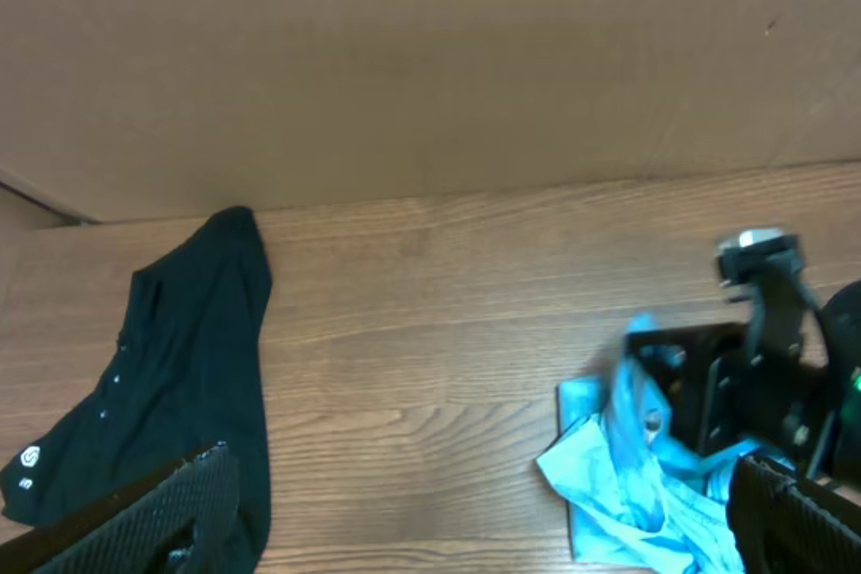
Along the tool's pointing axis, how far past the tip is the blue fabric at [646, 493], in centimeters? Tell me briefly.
Estimated 23.9 centimetres.
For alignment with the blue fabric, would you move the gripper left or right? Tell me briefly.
Right, judging by the image.
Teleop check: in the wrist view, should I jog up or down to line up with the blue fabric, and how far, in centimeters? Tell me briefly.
27.0 centimetres down in the tool frame.
